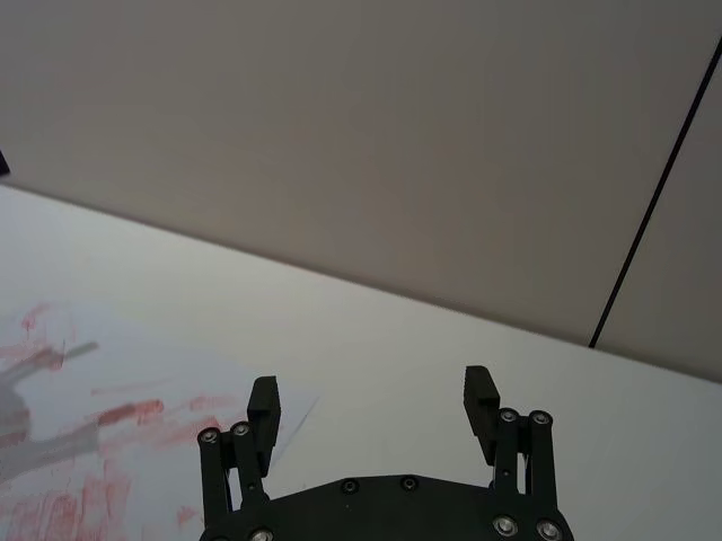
- Estimate the true distance between the spot at (511, 384) and the spot at (686, 277).
- Looks like 15.2 cm.
- Along the viewing direction, how far away is the spot at (404, 371)?
- Around 34.9 cm.
- Along the viewing direction, how far away is the spot at (571, 453)?
- 29.7 cm from the camera.
- Measure how far the spot at (132, 298) and the spot at (571, 453) are from each other.
- It comes to 37.7 cm.
